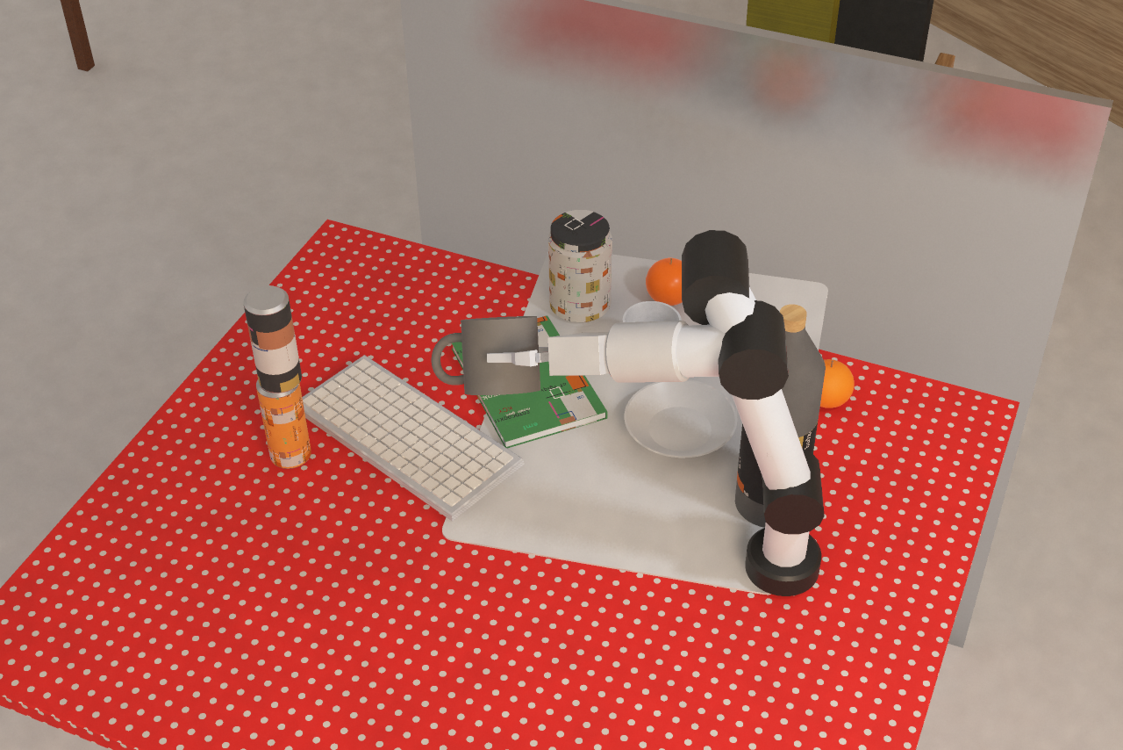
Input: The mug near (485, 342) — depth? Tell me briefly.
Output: 160 centimeters or so.
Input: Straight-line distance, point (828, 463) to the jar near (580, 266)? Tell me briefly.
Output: approx 43 centimeters
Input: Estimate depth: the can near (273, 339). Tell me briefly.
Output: 182 centimeters or so.
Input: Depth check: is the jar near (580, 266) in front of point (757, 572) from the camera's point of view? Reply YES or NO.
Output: NO.
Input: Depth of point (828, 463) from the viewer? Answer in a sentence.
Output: I'd say 197 centimeters.
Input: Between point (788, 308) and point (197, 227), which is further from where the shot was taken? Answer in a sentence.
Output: Point (197, 227) is more distant.
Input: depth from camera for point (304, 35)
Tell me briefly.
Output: Somewhere near 452 centimeters.
